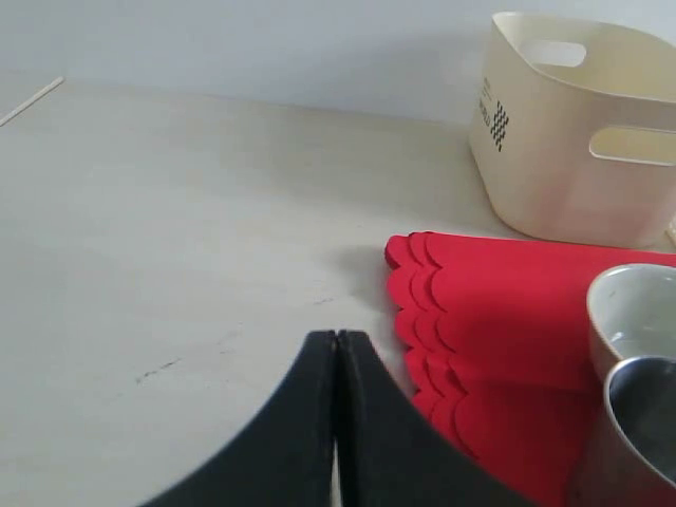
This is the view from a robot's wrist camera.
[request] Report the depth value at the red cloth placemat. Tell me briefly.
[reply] Close to 351 mm.
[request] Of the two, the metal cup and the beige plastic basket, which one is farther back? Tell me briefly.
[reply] The beige plastic basket lies farther out.
